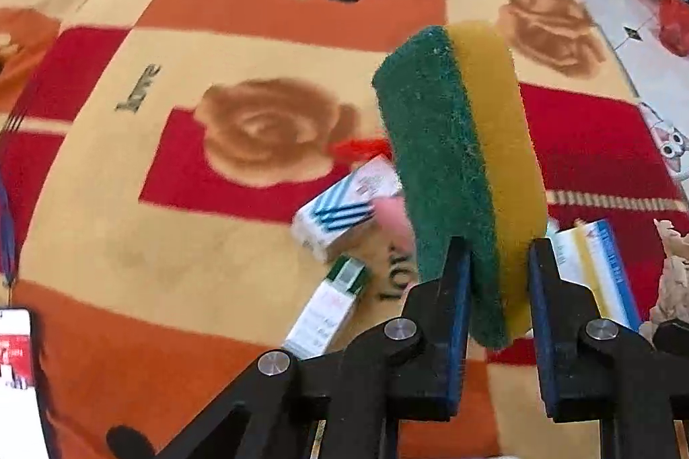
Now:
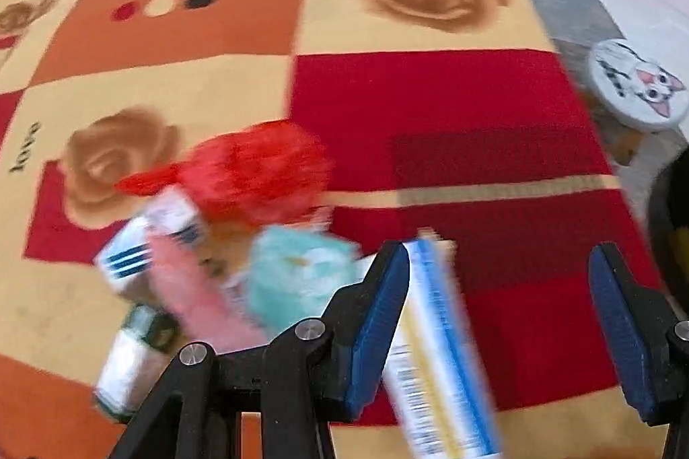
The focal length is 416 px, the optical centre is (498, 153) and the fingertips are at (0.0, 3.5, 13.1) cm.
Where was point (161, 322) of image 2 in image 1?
[363, 278]
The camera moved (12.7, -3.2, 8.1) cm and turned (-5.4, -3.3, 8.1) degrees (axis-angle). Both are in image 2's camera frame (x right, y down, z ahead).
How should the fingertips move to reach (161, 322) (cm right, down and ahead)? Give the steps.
Same point in image 1: (363, 278)
Lens distortion: too large to triangulate
Estimated depth: about 15.3 cm
Right of the camera: about -18.0 cm
Down from the camera: about 9.1 cm
Offset = (right, down, depth) - fingertips = (-18.0, 9.1, 15.3) - (0.0, 3.5, 13.1) = (-18.0, 5.6, 2.2) cm
Between the fingers? no
